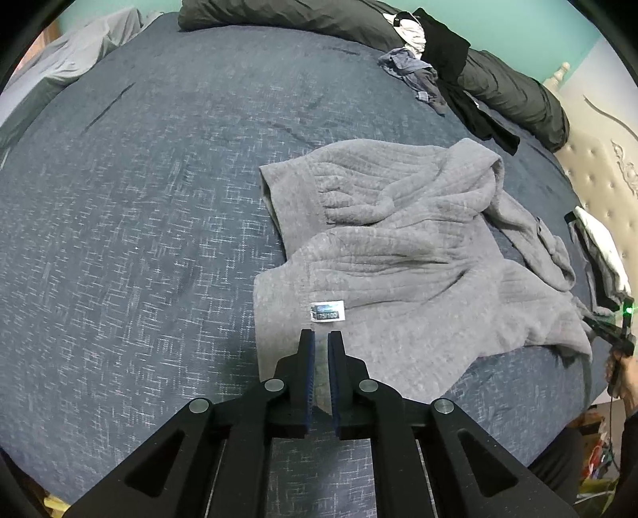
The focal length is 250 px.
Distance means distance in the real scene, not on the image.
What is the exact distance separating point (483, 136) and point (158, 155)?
703 mm

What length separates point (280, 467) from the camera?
14.5 centimetres

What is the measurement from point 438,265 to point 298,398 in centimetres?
20.6

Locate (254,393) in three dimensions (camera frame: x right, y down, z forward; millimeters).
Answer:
(-22, 42, 72)

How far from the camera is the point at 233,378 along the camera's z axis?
168 mm

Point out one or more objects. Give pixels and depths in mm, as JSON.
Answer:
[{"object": "bed", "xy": [139, 199], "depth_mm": 197}]

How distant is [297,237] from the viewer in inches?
7.99

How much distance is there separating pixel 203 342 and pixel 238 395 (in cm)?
5.0

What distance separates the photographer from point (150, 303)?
16.7cm

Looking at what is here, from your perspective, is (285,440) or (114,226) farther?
(114,226)

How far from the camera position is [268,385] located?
3.01 inches

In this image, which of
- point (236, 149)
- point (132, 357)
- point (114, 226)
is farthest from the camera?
point (236, 149)

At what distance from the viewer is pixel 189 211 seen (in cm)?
20.8

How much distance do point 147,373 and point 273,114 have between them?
1.127ft

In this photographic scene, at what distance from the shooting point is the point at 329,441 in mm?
164

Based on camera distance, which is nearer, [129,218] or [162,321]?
[162,321]

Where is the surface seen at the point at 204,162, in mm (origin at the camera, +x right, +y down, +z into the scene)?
(-130, -118, 234)

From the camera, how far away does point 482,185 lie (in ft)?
0.877
